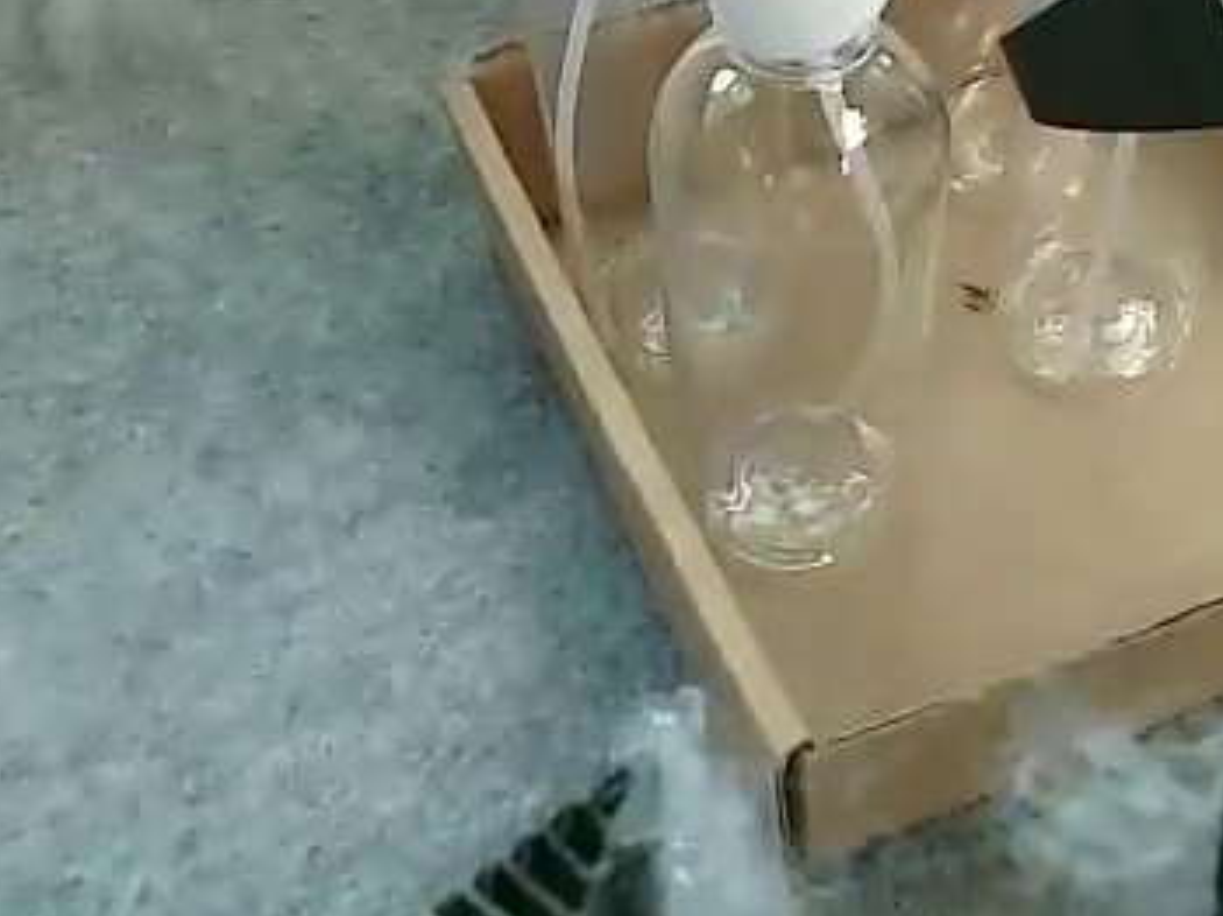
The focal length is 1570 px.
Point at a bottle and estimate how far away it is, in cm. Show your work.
Location: (798, 162)
Edges: (650, 152), (950, 138)
Apparent size = sqrt((950 - 650)**2 + (152 - 138)**2) = 300 px
Real size ~ 4.1 cm
Depth = focal length * real size / apparent size = 1570 * 4.1 / 300 = 21.5 cm
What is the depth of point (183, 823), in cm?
25.2
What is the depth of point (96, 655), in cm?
26.9
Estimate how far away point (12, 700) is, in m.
0.264
